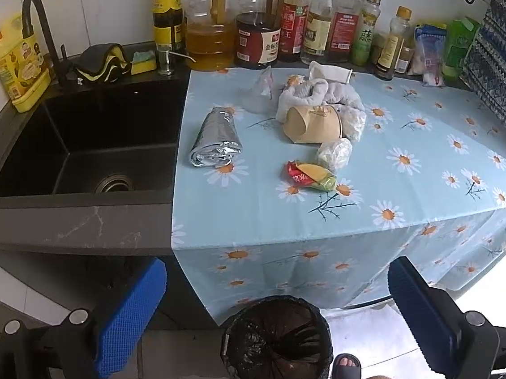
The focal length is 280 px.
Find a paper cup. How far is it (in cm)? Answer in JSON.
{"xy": [314, 124], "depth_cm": 42.1}
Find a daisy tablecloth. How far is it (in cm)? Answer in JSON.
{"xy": [412, 197], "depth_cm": 40.4}
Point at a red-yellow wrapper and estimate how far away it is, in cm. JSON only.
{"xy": [310, 175], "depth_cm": 38.0}
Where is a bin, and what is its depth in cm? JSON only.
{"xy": [276, 345], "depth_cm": 65.5}
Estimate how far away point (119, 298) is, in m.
0.08
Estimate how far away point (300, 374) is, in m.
0.54
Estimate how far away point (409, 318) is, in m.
0.09
